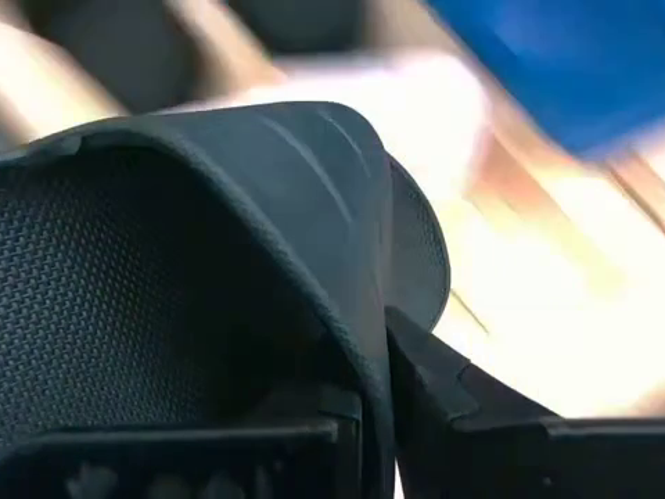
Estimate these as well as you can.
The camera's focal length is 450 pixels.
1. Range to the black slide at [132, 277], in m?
approx. 0.120 meters
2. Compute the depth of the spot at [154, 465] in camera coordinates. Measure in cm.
approx. 3.6 centimeters
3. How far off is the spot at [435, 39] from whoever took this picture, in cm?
approx. 32.3 centimeters
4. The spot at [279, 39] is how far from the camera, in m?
approx. 0.329 meters
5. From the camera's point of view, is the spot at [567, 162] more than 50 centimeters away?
no
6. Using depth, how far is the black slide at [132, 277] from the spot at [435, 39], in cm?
approx. 28.7 centimeters
